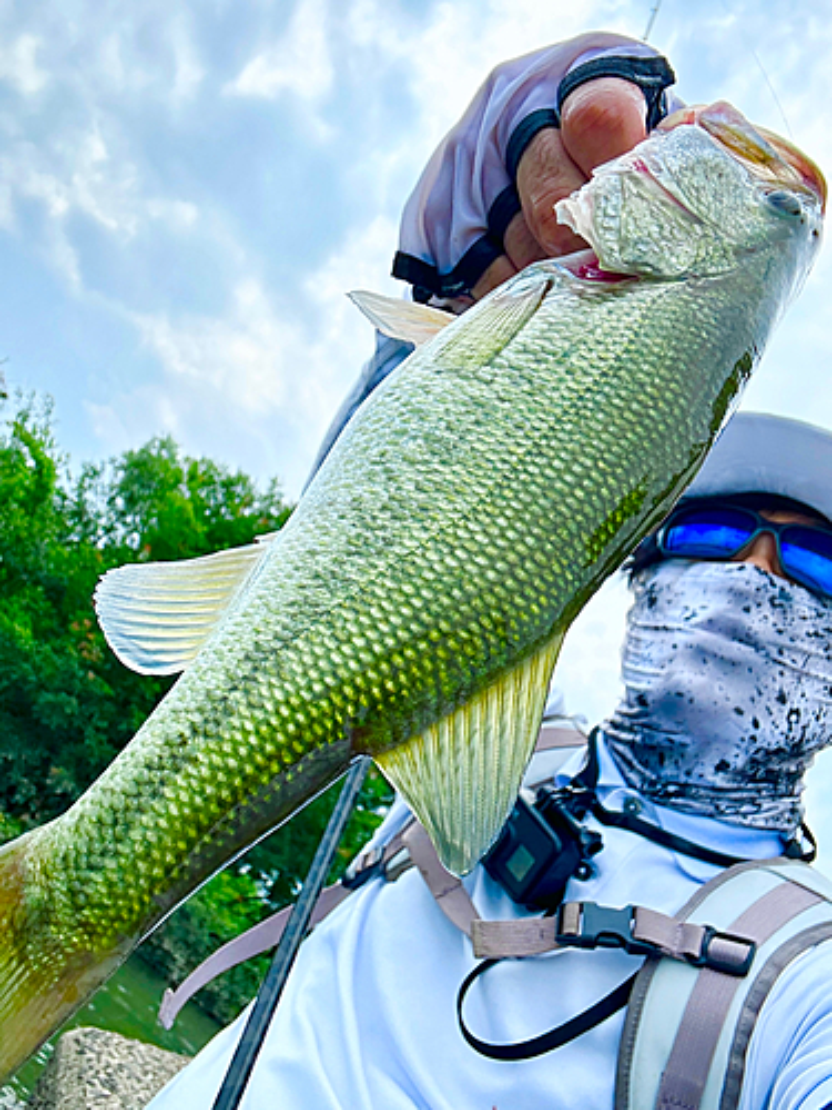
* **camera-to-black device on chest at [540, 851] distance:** 19.4 in
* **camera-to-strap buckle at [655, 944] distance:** 17.0 in
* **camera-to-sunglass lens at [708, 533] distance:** 24.0 in
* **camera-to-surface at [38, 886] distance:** 12.0 in
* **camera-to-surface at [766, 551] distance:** 23.3 in
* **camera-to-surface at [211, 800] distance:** 12.3 in
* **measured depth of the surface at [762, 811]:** 20.9 in
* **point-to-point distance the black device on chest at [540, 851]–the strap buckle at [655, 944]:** 3.0 in
